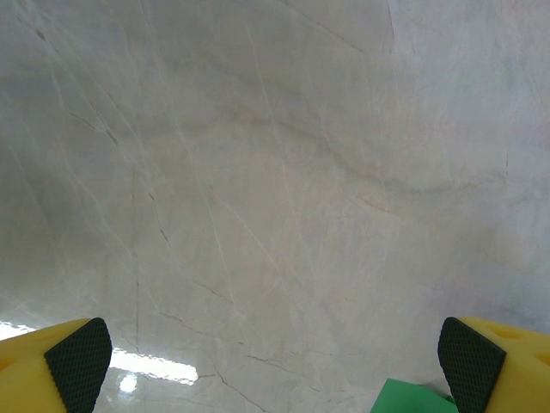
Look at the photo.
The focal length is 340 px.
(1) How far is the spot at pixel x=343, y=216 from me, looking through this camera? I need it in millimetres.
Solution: 177 millimetres
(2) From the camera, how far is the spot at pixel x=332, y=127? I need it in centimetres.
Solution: 15.8 centimetres
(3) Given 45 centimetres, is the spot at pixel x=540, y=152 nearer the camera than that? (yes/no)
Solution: yes
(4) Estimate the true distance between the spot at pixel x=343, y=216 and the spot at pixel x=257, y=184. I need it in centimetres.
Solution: 5.6 centimetres
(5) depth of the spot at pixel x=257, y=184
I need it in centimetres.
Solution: 14.4 centimetres
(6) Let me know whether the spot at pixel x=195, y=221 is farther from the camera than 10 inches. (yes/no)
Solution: no
